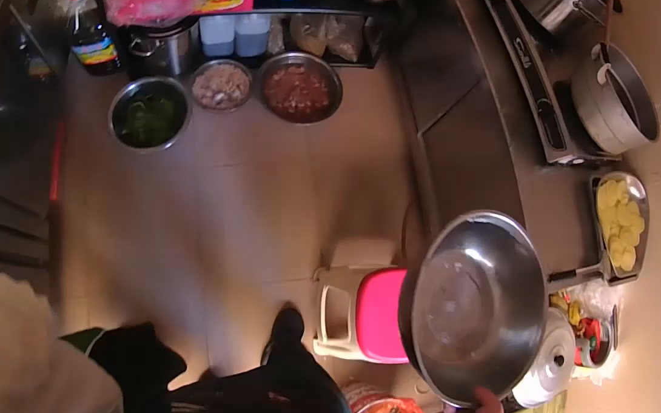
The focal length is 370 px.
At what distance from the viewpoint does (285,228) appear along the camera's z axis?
154.8cm

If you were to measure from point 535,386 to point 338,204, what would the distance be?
3.491 feet

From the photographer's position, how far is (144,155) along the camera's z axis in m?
1.400

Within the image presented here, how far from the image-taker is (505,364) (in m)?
0.442

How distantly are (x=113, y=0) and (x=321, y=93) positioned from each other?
3.255 ft

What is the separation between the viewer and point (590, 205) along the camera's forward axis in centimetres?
98.6

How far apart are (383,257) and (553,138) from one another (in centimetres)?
85.7

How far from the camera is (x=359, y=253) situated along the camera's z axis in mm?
1560

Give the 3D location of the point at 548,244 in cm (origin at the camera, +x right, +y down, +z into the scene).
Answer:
(67.6, 9.9, 100.2)

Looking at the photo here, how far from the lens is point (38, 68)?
3.624ft

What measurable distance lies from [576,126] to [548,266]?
0.431 m

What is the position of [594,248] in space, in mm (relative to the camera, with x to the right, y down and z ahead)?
(874, 113, 988)

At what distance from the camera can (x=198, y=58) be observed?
1.523 metres

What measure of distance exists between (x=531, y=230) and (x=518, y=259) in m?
0.582

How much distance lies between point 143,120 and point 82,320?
34.80 inches

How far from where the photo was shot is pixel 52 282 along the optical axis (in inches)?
45.10

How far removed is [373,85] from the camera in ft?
5.709

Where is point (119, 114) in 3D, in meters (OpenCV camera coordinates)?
(-0.889, -0.416, 1.383)
